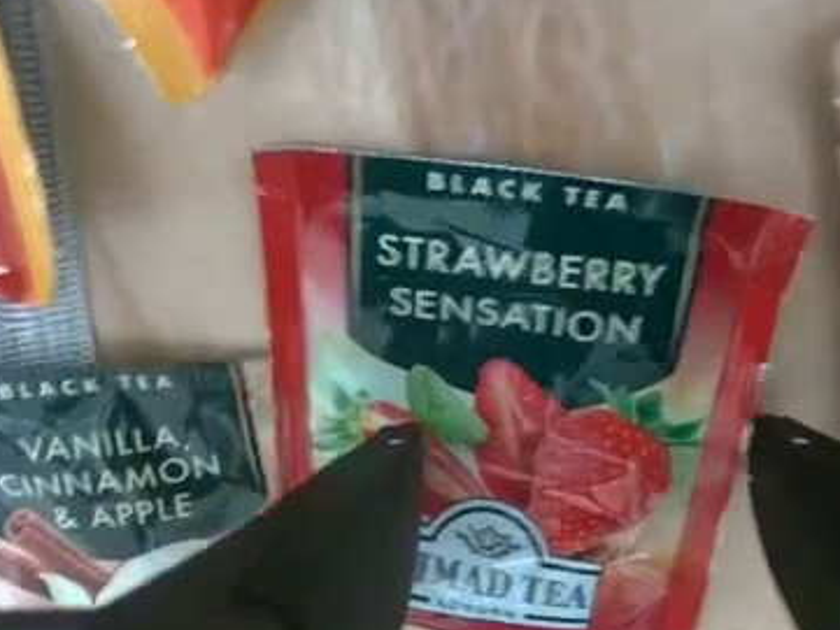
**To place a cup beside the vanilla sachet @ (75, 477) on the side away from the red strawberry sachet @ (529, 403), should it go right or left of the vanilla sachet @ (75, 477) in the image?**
left

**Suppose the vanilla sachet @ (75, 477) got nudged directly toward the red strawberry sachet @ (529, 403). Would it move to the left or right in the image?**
right

